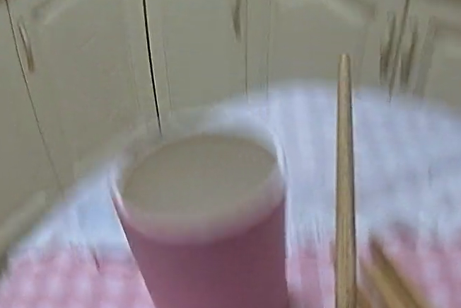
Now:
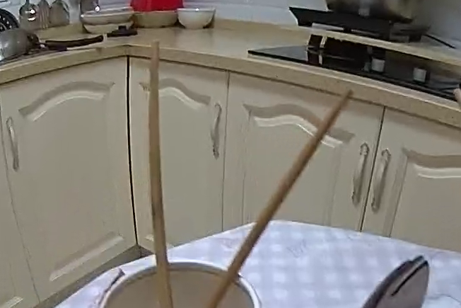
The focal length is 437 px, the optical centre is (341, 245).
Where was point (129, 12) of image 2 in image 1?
out of view
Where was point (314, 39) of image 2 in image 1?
out of view
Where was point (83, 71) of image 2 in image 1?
out of view
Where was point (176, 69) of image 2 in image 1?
out of view
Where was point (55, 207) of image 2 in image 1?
[75, 101]
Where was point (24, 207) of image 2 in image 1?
[43, 106]
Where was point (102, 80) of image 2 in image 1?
out of view
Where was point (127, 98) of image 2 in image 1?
out of view
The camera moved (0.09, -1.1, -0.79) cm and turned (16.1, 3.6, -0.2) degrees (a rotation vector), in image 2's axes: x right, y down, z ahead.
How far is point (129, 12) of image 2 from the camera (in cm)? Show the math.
In image 1: out of view, so can't triangulate
Depth ≈ 136.9 cm
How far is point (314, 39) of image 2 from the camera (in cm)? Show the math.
In image 1: out of view, so can't triangulate
Depth ≈ 114.5 cm
